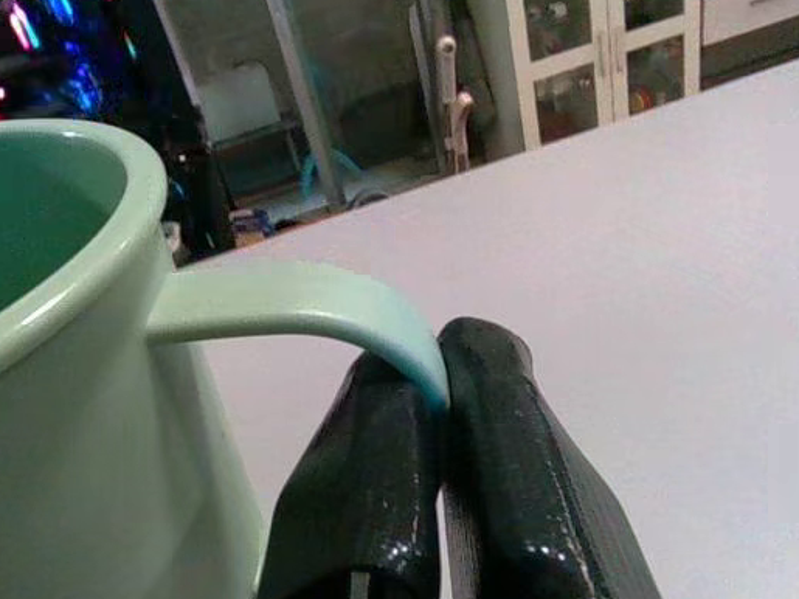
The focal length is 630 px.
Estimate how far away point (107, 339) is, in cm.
7.5
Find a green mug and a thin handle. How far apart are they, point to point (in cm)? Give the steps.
Green mug: at (14, 391), depth ≈ 6.5 cm
Thin handle: at (292, 314), depth ≈ 7.7 cm
Difference in the image plane ≈ 2.8 cm
Depth difference = 7.7 - 6.5 = 1.2 cm
Distance = √(difference in the image plane² + depth difference²) = √(2.8² + 1.2²) = 3.0 cm
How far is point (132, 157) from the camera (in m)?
0.098
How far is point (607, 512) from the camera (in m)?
0.064
